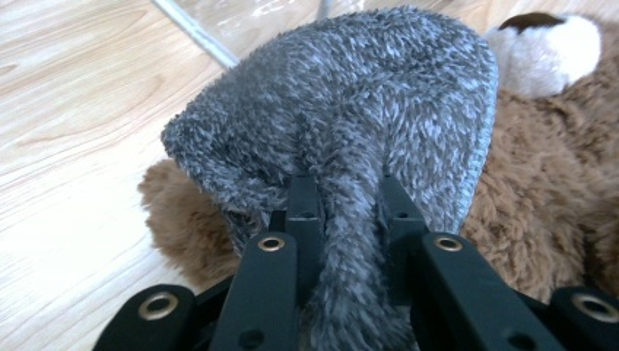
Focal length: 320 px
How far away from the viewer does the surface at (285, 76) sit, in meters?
0.118 meters.
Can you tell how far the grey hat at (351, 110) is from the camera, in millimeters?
105 millimeters.
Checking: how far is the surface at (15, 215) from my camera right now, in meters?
0.185 meters.
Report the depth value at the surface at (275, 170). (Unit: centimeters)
11.3 centimeters.
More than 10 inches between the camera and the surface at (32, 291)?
No.
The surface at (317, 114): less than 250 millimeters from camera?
Yes.
